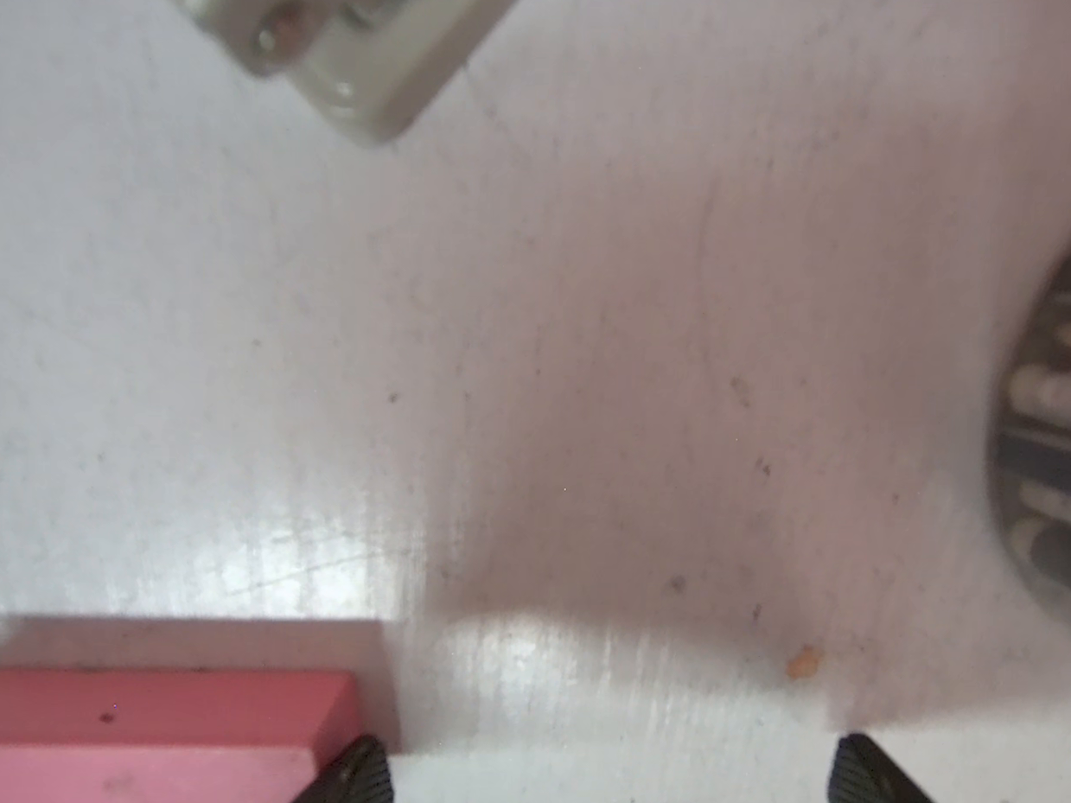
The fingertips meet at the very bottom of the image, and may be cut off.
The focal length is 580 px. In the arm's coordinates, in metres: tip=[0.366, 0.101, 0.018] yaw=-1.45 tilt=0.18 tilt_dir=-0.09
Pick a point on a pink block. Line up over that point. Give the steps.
Pink block: pixel (72, 780)
Where the gripper would land: (623, 733)
Offset right in the picture ~ -0.079 m
Offset up in the picture ~ 0.008 m (as if seen from straight overhead; perspective puts the point's pixel below the landing spot)
Picture right, in the arm's axes = (cos(yaw), sin(yaw)) = (cos(-1.45), sin(-1.45)) = (0.121, -0.993)
Picture up, in the arm's axes = (-sin(yaw), cos(yaw)) = (0.993, 0.121)
Move = offset right * picture right + offset up * picture up = -0.079 * (0.121, -0.993) + 0.008 * (0.993, 0.121) = (-0.002, 0.079) m
New position = tip + move = (0.366, 0.101) + (-0.002, 0.079) = (0.364, 0.180) m
Distance to move = sqrt((-0.002)**2 + 0.079**2) = 0.079 m
Lined up before the move (within 0.02 m)? 0.079 >= 0.02, so no
